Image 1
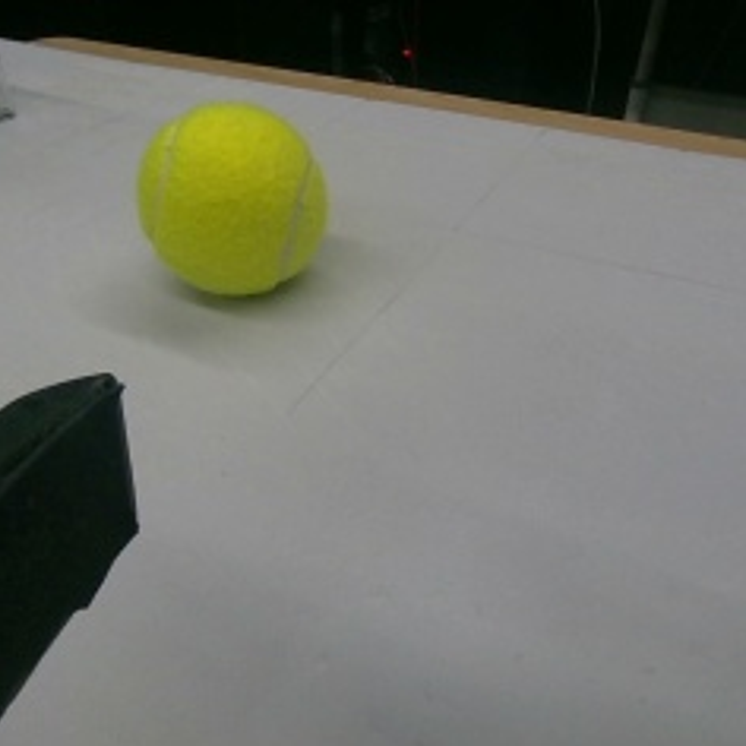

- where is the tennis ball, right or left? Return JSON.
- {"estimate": "left"}
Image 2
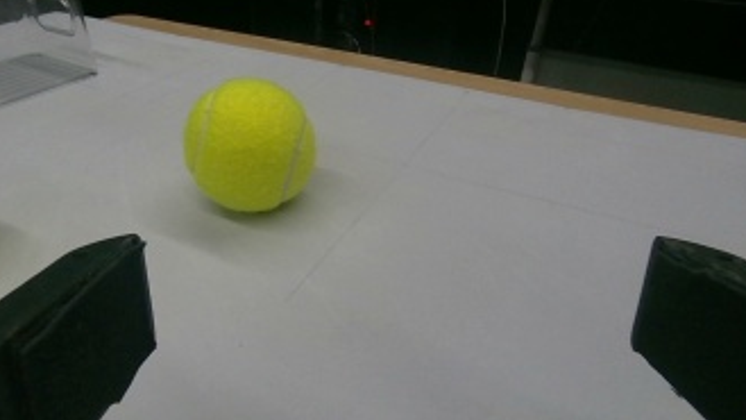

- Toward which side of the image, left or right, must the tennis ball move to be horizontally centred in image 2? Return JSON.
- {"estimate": "right"}
